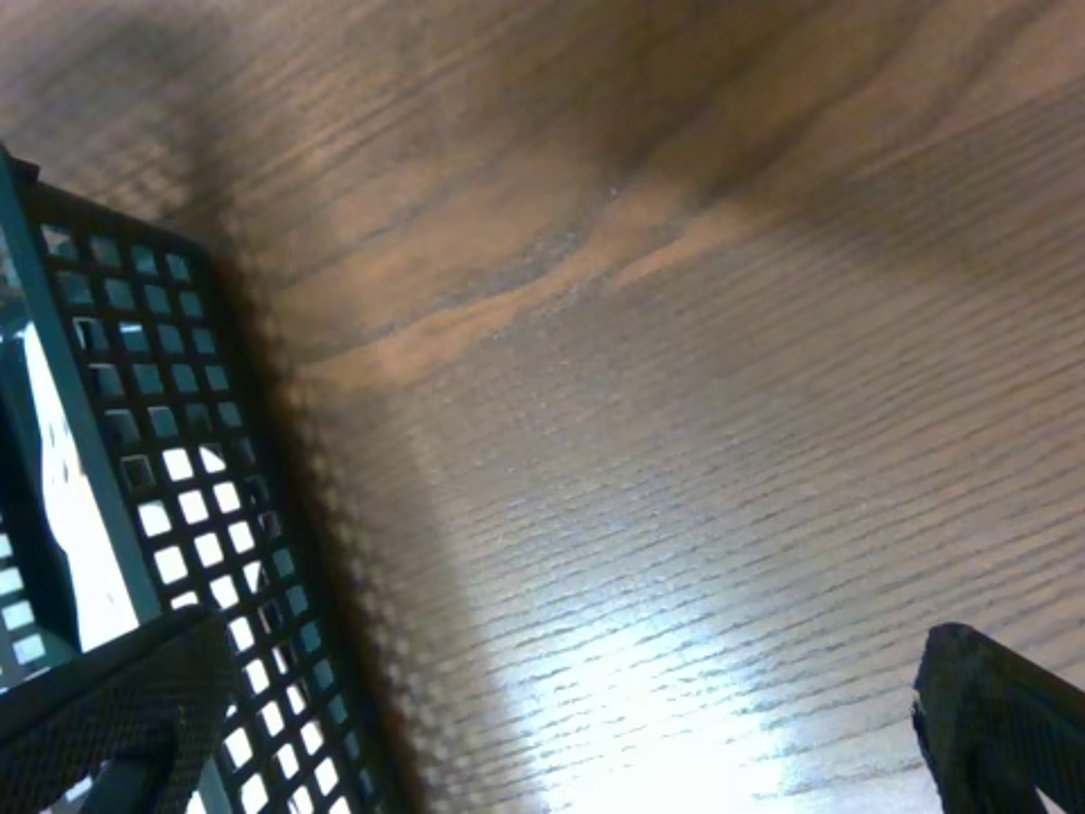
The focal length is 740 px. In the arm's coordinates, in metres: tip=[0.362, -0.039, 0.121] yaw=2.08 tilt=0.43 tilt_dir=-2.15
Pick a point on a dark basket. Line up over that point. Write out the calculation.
Dark basket: at (206, 507)
Spot straight below the gripper: (661, 499)
Offset right in the picture ≈ -0.119 m
Offset up in the picture ≈ 0.001 m
Picture right, in the arm's axes = (cos(yaw), sin(yaw)) = (cos(2.08), sin(2.08)) = (-0.487, 0.873)
Picture up, in the arm's axes = (-sin(yaw), cos(yaw)) = (-0.873, -0.487)
Move = offset right × picture right + offset up × picture up = -0.119 × (-0.487, 0.873) + 0.001 × (-0.873, -0.487) = (0.057, -0.104) m
Goal = tip + move = (0.362, -0.039) + (0.057, -0.104) = (0.419, -0.143) m
Length of the move = √(0.057² + (-0.104)²) = 0.119 m
Lined up already (within 0.02 m)? 0.119 ≥ 0.02, so no
